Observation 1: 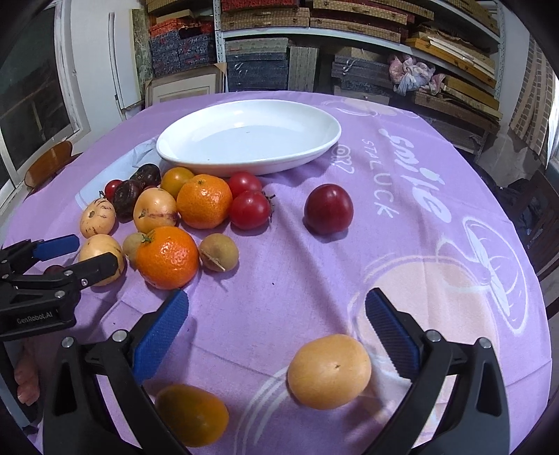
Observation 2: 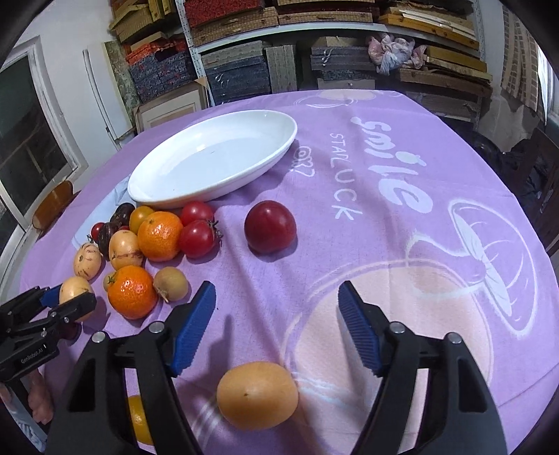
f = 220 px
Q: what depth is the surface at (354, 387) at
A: The depth of the surface at (354, 387) is 9.7 cm.
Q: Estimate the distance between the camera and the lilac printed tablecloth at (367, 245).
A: In this image, the depth of the lilac printed tablecloth at (367, 245) is roughly 16.3 cm.
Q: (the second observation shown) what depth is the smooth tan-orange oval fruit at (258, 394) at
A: Along the camera's viewing axis, the smooth tan-orange oval fruit at (258, 394) is 8.2 cm out.
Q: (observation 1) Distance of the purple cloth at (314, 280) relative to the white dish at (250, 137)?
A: The vector from the white dish at (250, 137) to the purple cloth at (314, 280) has a length of 24.1 cm.
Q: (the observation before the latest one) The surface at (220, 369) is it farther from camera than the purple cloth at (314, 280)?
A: nope
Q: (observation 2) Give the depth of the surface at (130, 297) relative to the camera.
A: The camera's distance to the surface at (130, 297) comes out to 13.1 cm.
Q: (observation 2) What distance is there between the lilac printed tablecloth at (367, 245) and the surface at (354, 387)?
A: Taking depth into account, the lilac printed tablecloth at (367, 245) and the surface at (354, 387) are 10.9 cm apart.
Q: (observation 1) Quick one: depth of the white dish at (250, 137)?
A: In camera coordinates, the white dish at (250, 137) has a depth of 29.8 cm.
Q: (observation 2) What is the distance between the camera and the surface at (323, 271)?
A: The depth of the surface at (323, 271) is 15.6 cm.
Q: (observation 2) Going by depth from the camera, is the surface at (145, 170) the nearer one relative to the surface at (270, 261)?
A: nope
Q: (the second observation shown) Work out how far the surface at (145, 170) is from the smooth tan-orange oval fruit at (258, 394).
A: The 3D distance between the surface at (145, 170) and the smooth tan-orange oval fruit at (258, 394) comes to 34.1 cm.
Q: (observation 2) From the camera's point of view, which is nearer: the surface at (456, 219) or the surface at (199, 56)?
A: Looking at the surface at (456, 219) and the surface at (199, 56), the camera sits closer to the surface at (456, 219).
